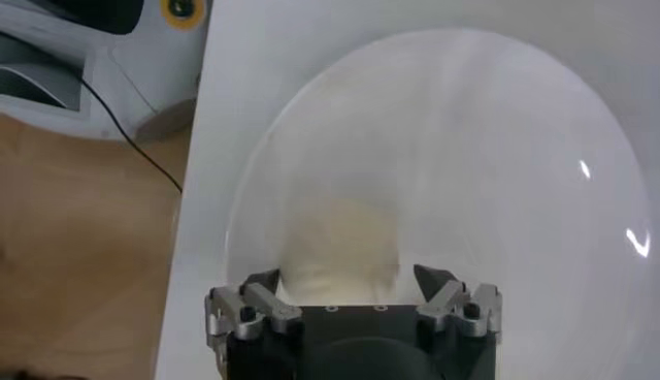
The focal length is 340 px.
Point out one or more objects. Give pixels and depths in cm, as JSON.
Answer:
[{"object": "bun", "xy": [340, 248], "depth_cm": 23.6}]

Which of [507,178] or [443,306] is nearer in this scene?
[443,306]

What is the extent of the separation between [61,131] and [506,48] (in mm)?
870

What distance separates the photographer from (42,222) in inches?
34.60

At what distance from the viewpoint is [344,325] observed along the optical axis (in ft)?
0.499

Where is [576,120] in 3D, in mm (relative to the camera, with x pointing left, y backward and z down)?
(-176, -243, -55)

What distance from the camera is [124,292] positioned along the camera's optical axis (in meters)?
0.916

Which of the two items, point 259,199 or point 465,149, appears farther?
point 465,149

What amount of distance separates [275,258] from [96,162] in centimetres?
89.4

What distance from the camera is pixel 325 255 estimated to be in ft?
0.781

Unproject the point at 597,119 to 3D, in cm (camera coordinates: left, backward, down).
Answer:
(-19.0, -24.1, -5.5)

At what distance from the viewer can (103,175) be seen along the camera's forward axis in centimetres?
89.2

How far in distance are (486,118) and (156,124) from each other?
0.743 meters

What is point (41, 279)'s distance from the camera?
2.908ft

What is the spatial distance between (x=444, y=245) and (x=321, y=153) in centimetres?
11.4

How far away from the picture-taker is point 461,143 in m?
0.245

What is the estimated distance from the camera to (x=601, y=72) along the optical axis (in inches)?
10.49

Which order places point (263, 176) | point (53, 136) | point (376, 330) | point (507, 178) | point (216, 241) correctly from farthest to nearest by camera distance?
1. point (53, 136)
2. point (507, 178)
3. point (216, 241)
4. point (263, 176)
5. point (376, 330)
